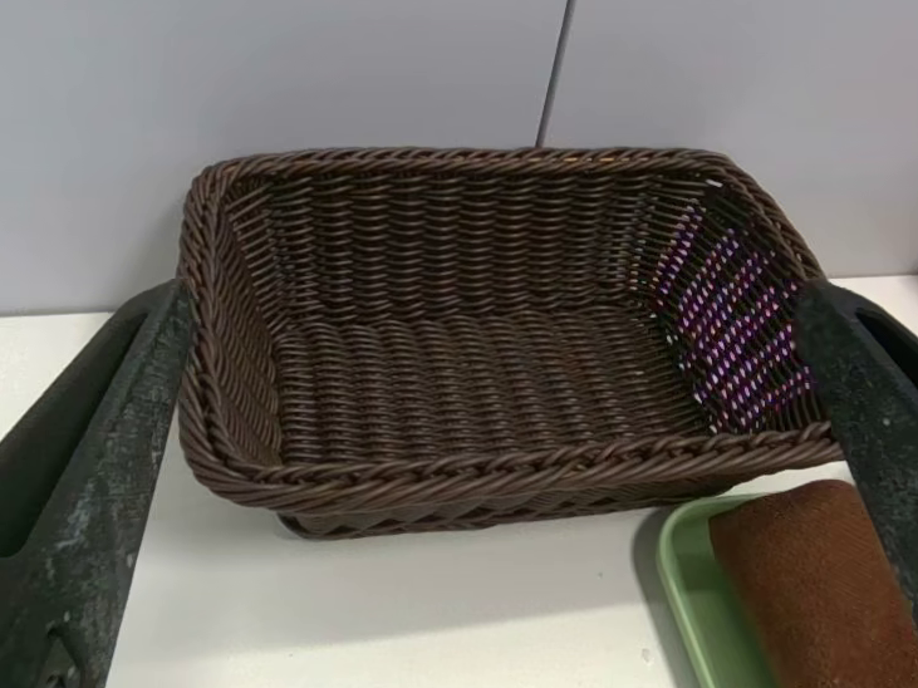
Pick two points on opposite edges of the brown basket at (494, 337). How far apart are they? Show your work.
Actual size ≈ 18.8 cm
Edges: (490, 151), (515, 520)
Apparent size = √((515 - 490)² + (520 - 151)²) = 370 px
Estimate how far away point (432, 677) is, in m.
0.344
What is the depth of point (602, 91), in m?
0.419
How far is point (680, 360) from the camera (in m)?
0.467
